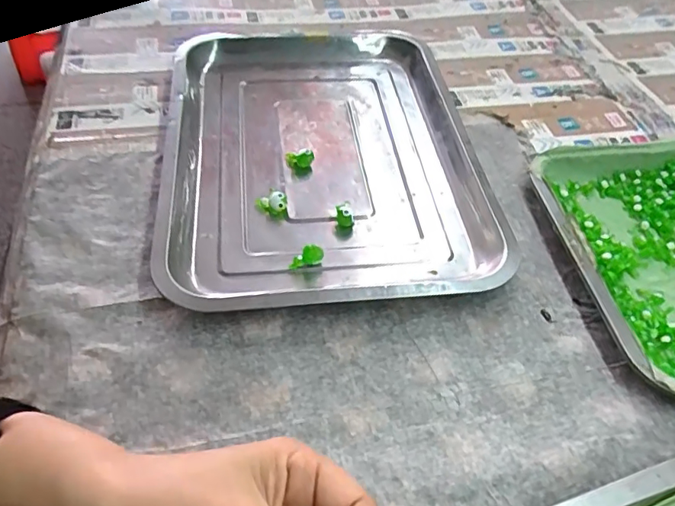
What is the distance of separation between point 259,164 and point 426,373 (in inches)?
9.85

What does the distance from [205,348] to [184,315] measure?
29mm

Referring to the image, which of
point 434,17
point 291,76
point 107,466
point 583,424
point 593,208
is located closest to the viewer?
point 107,466

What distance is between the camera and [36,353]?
1.083 feet

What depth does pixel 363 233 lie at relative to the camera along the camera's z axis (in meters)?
0.422

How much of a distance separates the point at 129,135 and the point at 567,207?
1.280 feet

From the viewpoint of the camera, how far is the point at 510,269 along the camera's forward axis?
1.212ft

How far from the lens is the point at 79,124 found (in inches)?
19.03

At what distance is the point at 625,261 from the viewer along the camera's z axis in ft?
1.322

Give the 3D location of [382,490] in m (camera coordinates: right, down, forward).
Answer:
(0.025, 0.132, 0.292)

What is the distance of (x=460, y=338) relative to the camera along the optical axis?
0.363m

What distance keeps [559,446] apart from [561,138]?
32.1cm

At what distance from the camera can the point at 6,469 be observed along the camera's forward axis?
0.742ft

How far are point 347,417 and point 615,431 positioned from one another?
16.6cm

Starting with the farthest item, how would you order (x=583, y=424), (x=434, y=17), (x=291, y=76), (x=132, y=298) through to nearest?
(x=434, y=17) → (x=291, y=76) → (x=132, y=298) → (x=583, y=424)

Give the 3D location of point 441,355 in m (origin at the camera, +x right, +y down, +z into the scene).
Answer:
(0.070, 0.069, 0.353)

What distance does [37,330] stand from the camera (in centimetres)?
33.9

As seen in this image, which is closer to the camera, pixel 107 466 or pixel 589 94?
pixel 107 466

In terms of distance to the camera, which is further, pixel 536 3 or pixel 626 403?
pixel 536 3

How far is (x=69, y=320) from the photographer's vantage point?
34.5cm

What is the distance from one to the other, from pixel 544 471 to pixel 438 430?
63mm

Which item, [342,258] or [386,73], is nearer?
[342,258]

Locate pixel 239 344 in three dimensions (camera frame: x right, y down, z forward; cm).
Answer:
(-6.5, 6.0, 34.8)
